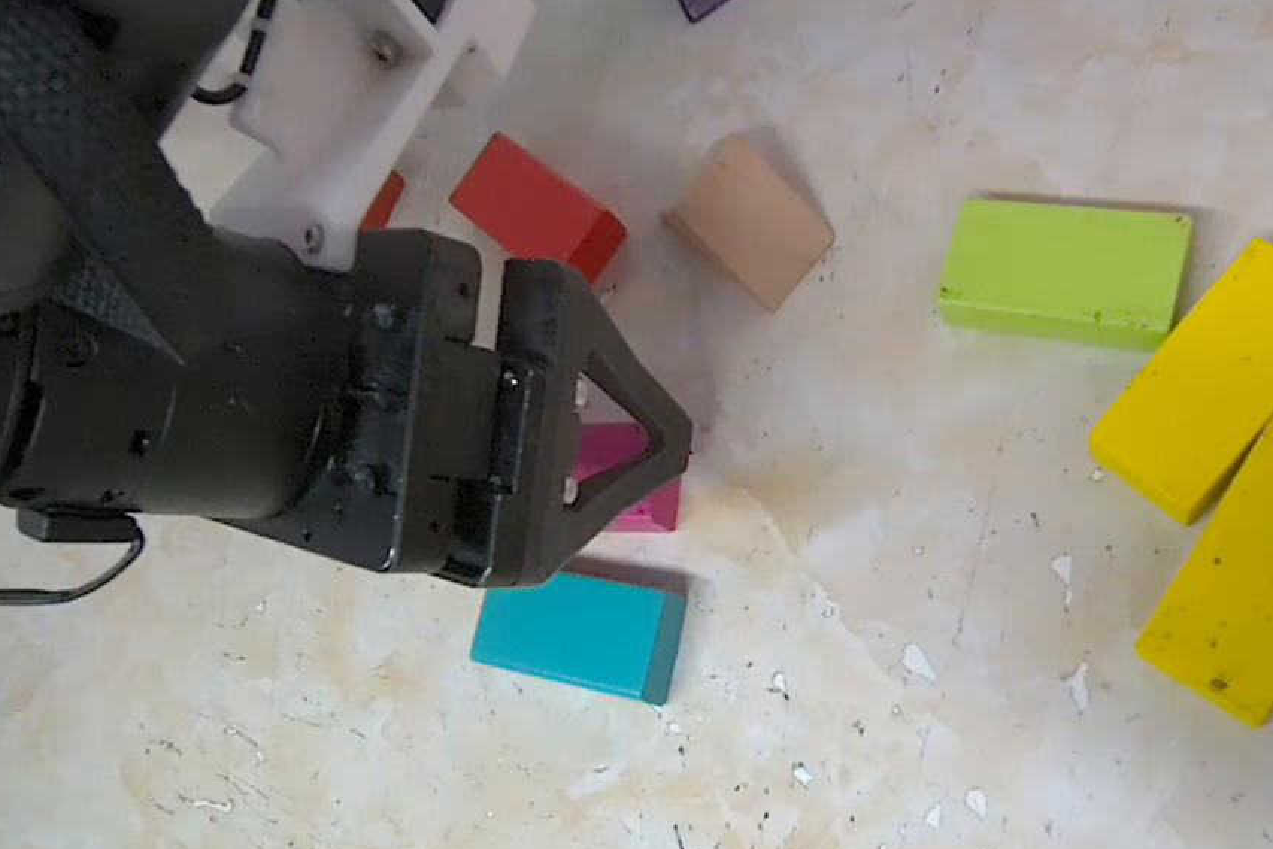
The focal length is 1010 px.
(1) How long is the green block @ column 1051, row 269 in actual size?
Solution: Roughly 59 millimetres at its longest.
